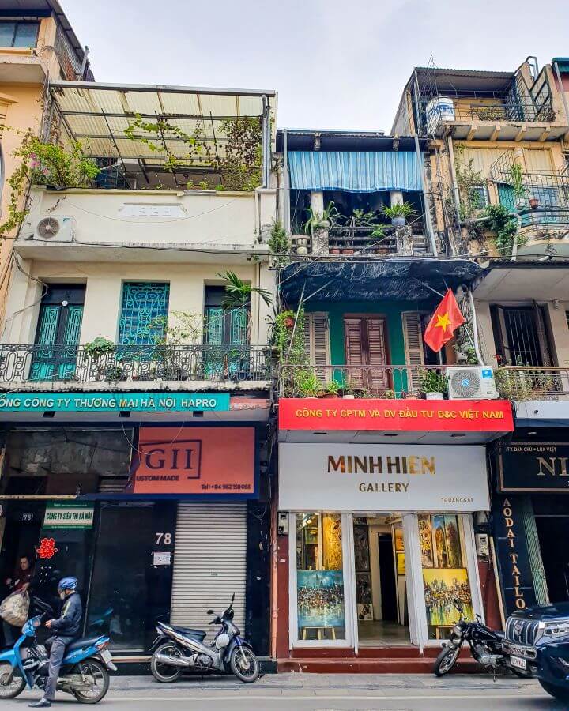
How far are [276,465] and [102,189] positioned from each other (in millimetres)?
8097

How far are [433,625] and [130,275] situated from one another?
1055cm

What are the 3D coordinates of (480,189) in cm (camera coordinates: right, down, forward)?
(527, -446, 1333)

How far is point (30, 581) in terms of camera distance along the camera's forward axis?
1053 cm

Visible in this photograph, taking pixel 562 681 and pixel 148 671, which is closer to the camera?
pixel 562 681

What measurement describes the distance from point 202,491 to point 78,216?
7.22 metres

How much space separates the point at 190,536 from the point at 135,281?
6124 mm

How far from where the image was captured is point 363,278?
466 inches

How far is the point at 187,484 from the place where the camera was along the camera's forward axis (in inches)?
422

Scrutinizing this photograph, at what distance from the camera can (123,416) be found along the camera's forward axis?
11.1 metres

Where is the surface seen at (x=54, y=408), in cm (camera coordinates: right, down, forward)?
(-450, 103, 971)

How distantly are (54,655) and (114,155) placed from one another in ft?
40.8

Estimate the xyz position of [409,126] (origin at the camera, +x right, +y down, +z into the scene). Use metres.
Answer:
(3.79, -6.92, 15.04)

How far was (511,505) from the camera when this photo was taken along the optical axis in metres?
11.3

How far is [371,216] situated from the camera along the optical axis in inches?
512

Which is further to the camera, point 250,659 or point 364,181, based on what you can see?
point 364,181

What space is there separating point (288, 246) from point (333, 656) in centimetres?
892

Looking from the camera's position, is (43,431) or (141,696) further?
(43,431)

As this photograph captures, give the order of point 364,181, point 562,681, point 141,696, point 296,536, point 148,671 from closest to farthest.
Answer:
point 562,681 → point 141,696 → point 148,671 → point 296,536 → point 364,181

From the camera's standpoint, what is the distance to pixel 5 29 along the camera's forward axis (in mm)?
13266

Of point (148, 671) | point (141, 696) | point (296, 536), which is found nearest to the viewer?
point (141, 696)

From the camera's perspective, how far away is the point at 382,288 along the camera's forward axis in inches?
486

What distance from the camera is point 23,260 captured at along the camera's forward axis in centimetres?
1187
